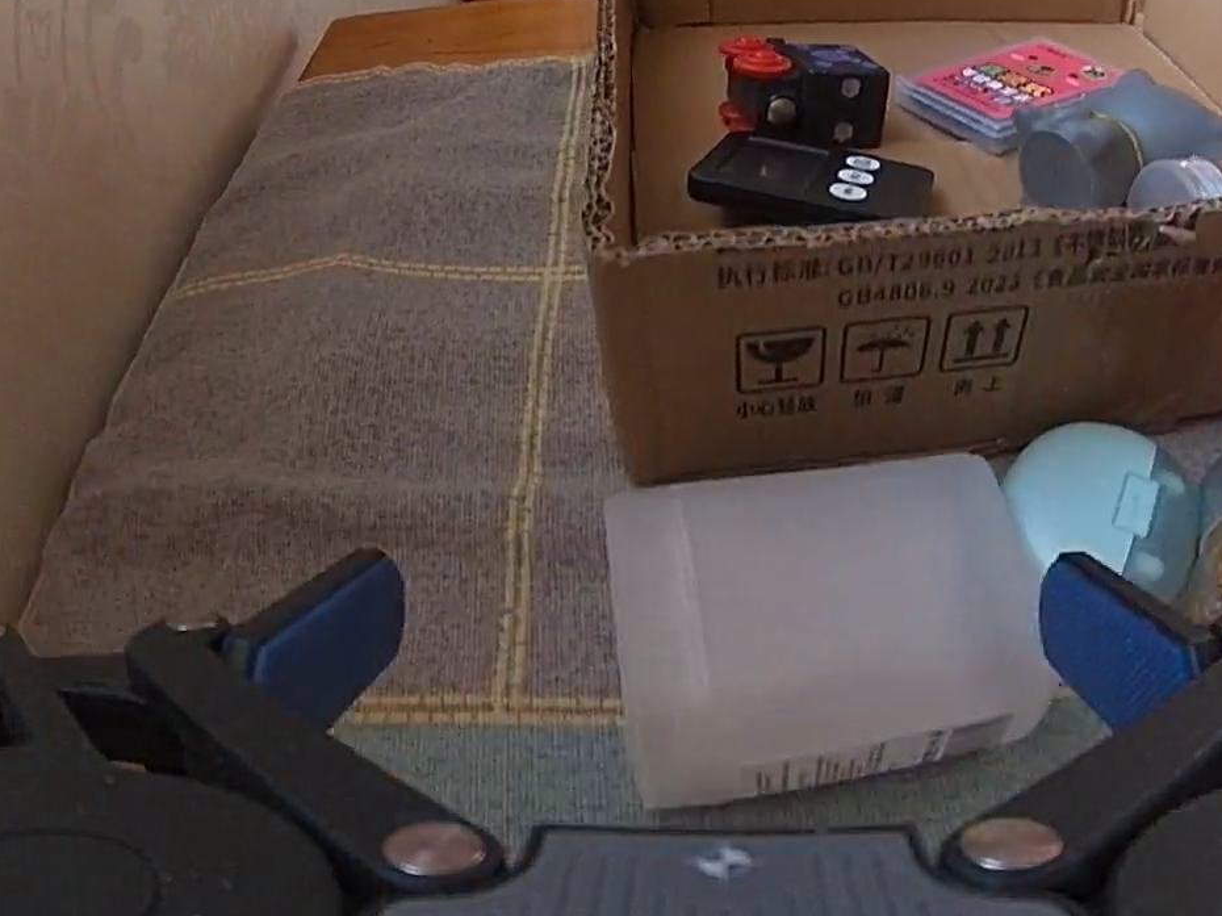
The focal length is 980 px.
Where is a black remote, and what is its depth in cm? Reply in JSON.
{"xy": [814, 179], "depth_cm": 28.4}
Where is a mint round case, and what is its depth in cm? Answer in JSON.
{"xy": [1096, 505], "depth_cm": 21.6}
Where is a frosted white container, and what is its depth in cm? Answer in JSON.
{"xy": [820, 623], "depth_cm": 17.5}
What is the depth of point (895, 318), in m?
0.216
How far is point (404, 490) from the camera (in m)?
0.241
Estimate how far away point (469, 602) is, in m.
0.225
